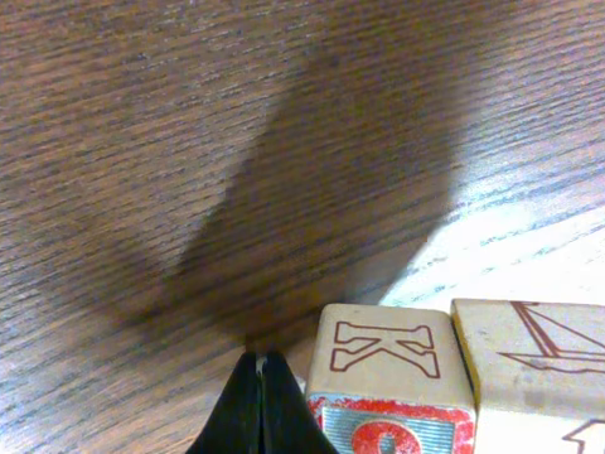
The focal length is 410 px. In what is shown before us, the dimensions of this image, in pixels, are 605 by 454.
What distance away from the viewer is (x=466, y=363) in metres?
0.083

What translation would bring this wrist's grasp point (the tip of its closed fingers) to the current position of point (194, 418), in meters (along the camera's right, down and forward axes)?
(-0.017, 0.012, 0.001)

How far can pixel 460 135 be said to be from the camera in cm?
10.5

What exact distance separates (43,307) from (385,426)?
67 millimetres

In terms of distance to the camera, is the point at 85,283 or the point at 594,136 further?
the point at 594,136

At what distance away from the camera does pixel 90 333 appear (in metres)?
0.079

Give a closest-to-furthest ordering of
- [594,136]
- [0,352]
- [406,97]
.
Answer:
[0,352]
[406,97]
[594,136]

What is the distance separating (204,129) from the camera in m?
0.077

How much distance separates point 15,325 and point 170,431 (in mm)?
44

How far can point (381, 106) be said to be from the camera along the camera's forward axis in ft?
0.304

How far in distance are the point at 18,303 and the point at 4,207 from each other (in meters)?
0.018

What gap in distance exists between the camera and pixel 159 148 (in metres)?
0.074

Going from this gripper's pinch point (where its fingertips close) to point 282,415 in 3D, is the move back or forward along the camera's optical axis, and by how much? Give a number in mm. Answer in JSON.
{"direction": "back", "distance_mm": 28}

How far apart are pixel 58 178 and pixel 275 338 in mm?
60

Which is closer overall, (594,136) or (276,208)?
(276,208)

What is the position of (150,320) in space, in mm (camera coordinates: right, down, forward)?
(-32, 20, 84)

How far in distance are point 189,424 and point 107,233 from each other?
5.2 cm

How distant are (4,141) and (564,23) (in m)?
0.130

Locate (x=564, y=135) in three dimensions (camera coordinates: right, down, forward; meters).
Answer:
(0.074, -0.026, 0.123)

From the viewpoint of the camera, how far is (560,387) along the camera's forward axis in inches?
2.93

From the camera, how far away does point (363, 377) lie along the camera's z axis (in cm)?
7.8

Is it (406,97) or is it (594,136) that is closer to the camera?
(406,97)

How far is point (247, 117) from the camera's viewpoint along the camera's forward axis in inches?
3.15

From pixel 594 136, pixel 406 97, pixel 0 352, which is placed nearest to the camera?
pixel 0 352

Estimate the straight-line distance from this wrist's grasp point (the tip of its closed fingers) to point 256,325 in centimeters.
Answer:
1.1

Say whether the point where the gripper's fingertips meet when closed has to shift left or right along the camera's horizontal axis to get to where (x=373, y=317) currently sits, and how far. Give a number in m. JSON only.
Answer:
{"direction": "right", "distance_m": 0.025}

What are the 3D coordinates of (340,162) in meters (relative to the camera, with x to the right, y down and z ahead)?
(0.008, -0.014, 0.093)
